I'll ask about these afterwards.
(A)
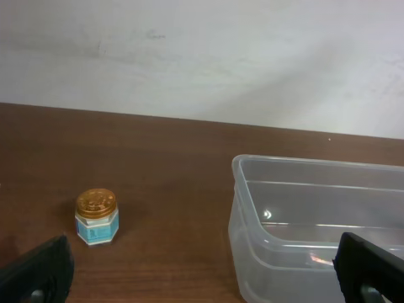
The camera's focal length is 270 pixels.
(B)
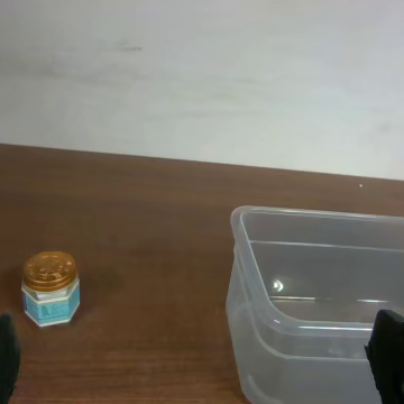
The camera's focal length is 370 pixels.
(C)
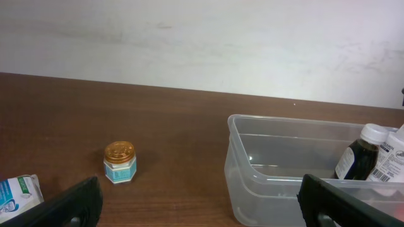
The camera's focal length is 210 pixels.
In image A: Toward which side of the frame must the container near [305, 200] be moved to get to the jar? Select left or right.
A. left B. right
A
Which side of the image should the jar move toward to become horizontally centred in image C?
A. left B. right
B
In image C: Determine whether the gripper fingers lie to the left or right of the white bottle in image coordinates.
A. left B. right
A
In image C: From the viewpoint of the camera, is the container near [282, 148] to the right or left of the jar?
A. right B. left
A
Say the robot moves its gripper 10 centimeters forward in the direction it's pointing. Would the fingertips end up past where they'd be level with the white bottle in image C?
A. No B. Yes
A
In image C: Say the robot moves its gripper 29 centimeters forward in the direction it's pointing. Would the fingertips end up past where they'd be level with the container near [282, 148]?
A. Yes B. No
A
